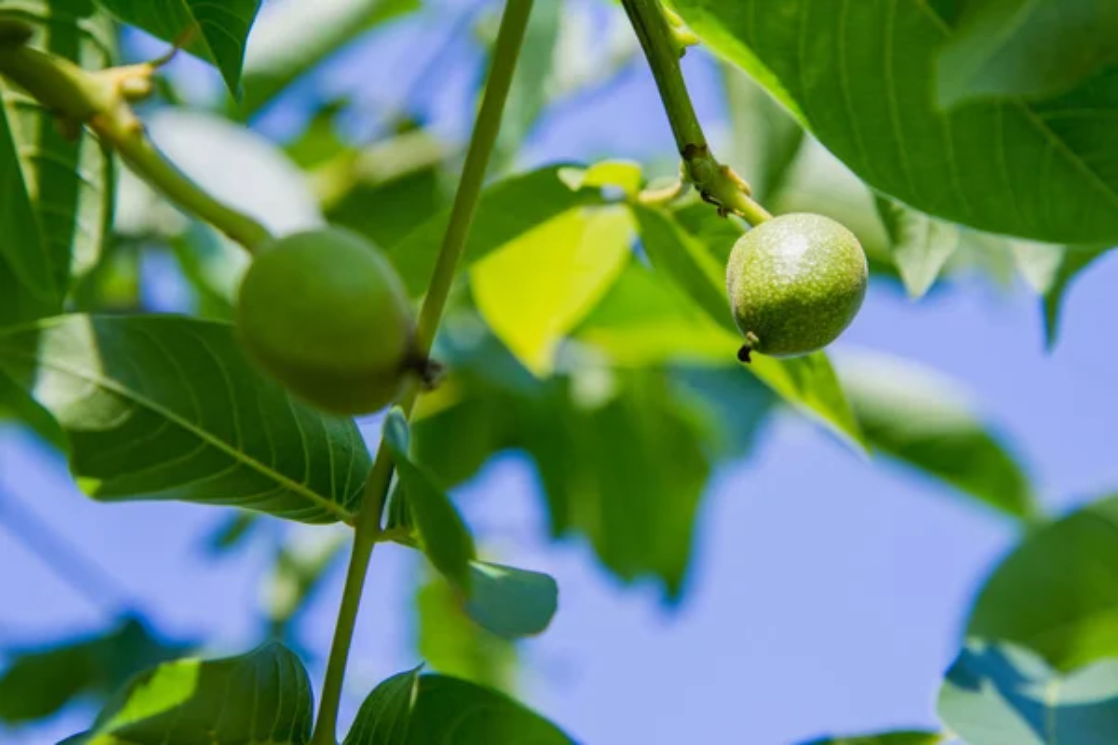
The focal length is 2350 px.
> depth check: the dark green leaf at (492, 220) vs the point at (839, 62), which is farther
When the dark green leaf at (492, 220) and the point at (839, 62) are compared by camera distance, the farther is the dark green leaf at (492, 220).
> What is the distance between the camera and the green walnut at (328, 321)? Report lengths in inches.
The camera is separated from the green walnut at (328, 321) by 18.6 inches.
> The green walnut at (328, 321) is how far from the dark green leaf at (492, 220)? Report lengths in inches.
The distance from the dark green leaf at (492, 220) to the green walnut at (328, 321) is 8.4 inches.
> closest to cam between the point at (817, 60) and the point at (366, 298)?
The point at (817, 60) and the point at (366, 298) differ in depth, and the closer of them is the point at (366, 298).
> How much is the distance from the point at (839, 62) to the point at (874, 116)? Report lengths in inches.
The point at (874, 116) lies at a distance from the point at (839, 62) of about 0.6 inches.
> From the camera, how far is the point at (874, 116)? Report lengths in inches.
The distance from the camera to the point at (874, 116) comes out to 22.0 inches.
